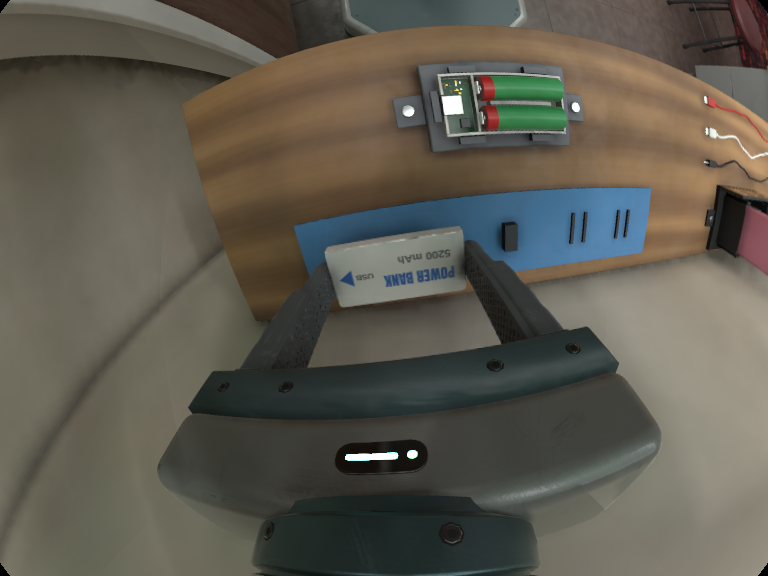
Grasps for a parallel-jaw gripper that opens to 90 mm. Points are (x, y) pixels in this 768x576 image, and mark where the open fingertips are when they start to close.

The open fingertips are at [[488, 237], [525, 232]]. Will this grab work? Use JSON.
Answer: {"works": true}

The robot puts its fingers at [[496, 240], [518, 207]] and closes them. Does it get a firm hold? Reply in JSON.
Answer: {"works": false, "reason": "slips"}

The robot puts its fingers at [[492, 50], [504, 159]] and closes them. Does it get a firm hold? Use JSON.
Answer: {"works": true}

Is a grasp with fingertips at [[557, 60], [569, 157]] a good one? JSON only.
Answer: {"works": false, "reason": "off_balance"}

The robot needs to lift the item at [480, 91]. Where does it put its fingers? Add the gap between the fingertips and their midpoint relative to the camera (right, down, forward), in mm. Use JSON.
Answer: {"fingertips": [[477, 50], [493, 161]], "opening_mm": 89, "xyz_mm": [76, -135, 171]}

